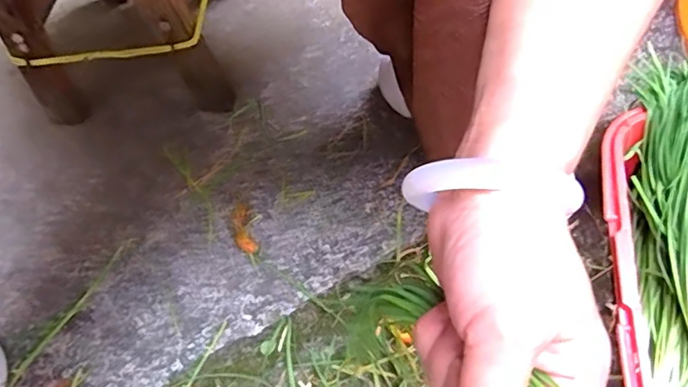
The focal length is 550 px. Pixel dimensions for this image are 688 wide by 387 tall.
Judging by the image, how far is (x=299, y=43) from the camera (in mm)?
670

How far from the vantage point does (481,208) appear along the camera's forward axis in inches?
7.51

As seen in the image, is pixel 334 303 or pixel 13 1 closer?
pixel 334 303

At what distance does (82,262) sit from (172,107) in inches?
7.70

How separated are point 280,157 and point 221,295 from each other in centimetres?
15.3

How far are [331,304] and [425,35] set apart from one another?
0.287 meters

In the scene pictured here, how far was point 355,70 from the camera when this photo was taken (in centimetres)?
62.4

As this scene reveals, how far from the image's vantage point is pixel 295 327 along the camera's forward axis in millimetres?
498

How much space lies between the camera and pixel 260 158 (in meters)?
0.593

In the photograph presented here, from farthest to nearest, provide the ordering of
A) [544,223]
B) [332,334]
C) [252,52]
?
[252,52] → [332,334] → [544,223]

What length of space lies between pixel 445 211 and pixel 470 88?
10.3cm

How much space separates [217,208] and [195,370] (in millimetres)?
155

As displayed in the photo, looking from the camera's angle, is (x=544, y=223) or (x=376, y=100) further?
(x=376, y=100)

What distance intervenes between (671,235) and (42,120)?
2.185ft

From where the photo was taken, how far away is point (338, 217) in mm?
537

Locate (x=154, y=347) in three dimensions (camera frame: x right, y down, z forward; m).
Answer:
(-0.161, 0.133, 0.509)

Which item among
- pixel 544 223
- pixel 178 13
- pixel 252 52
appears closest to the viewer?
pixel 544 223

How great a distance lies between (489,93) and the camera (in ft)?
0.717

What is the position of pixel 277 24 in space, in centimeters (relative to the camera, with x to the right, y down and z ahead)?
(-7.9, -20.9, 69.4)

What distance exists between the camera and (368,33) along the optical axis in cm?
39.6

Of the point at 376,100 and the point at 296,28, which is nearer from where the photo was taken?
the point at 376,100

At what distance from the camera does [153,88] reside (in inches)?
26.69

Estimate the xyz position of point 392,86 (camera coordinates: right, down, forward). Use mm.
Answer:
(50, -107, 547)
